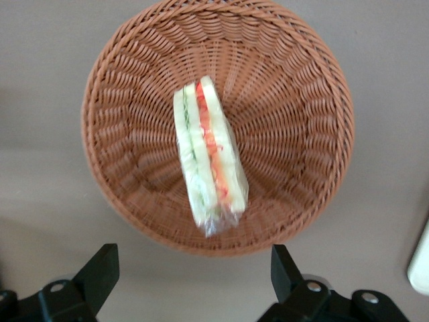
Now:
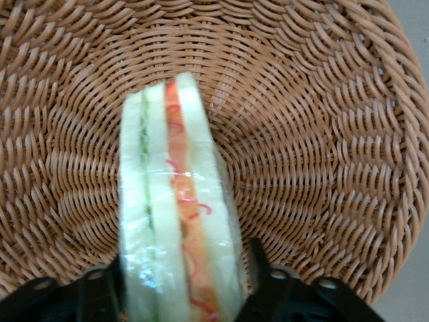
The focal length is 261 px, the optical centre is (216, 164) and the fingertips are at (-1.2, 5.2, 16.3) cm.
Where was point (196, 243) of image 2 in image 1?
[216, 163]
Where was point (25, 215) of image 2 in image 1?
[121, 171]
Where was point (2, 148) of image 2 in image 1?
[105, 133]
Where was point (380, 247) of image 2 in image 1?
[331, 165]
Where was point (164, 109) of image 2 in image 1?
[196, 98]
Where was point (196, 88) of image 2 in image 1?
[212, 85]
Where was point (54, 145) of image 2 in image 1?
[133, 127]
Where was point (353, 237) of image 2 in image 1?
[318, 162]
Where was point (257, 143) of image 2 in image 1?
[254, 112]
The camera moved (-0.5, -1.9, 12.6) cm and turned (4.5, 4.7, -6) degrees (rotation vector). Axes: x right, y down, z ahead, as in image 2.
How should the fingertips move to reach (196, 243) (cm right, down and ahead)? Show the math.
Match in image 1: (216, 163)
Lens distortion: small
Without the rotation = (216, 163) rotated by (-4.5, -4.7, 6) degrees = (194, 182)
Disparity in y = 182 − 243 = -61 px
Pixels from centre = 182 − 164 = 18 px
Depth = (focal length × move down − pixels from centre × move ahead) / disparity = (261 × (-1.9) − 18 × 12.6) / (-61) = (-495.9 − 226.8) / (-61) = -722.7 / (-61) = 11.8 cm
Right of the camera = (x − centre x) × depth / focal length = (196 − 216) × 11.8 / 261 = -0.9 cm
Down from the camera = (y − centre y) × depth / focal length = (243 − 164) × 11.8 / 261 = 3.6 cm
From the fingertips = (right, down, depth) − fingertips = (-0.9, 3.6, 11.8) − (-1.2, 5.2, 16.3) = (0.3, -1.6, -4.5) cm
Is that point where the fingertips would close? no
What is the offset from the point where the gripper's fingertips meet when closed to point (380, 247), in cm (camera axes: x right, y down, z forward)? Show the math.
Match in image 1: (331, 165)
Lens distortion: small
Without the rotation = (331, 165) rotated by (-4.5, -4.7, 6) degrees = (305, 196)
Disparity in x = 305 − 380 = -75 px
Pixels from centre = 305 − 216 = 89 px
Depth = (focal length × move right − pixels from centre × move ahead) / disparity = (261 × (-0.5) − 89 × 12.6) / (-75) = (-130.5 − 1121.4) / (-75) = -1251.9 / (-75) = 16.7 cm
Right of the camera = (x − centre x) × depth / focal length = (380 − 216) × 16.7 / 261 = 10.5 cm
Down from the camera = (y − centre y) × depth / focal length = (247 − 164) × 16.7 / 261 = 5.3 cm
From the fingertips = (right, down, depth) − fingertips = (10.5, 5.3, 16.7) − (-1.2, 5.2, 16.3) = (11.7, 0.1, 0.4) cm
Is that point where the fingertips would close? no
